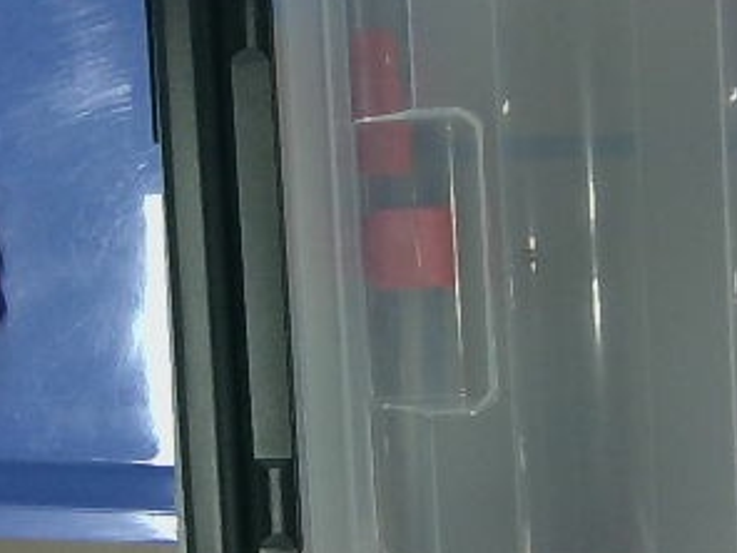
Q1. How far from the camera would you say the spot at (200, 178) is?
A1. 30.6 cm

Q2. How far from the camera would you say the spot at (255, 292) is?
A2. 31.6 cm

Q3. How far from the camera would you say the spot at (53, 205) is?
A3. 48.8 cm

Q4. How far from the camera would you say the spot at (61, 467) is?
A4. 50.0 cm

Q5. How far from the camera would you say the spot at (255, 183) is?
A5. 31.2 cm

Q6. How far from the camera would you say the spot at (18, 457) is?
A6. 50.2 cm

